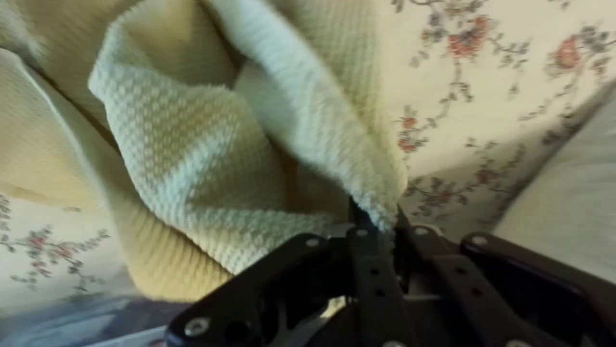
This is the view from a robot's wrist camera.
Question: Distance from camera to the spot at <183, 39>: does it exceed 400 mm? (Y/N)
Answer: N.

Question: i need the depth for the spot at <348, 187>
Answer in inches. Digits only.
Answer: 5.7

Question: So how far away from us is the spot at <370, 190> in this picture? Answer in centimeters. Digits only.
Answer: 14.2

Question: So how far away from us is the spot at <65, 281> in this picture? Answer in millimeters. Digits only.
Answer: 428

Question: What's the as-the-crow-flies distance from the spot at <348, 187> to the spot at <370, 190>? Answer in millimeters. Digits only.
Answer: 9

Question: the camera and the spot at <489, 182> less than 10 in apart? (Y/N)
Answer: N.

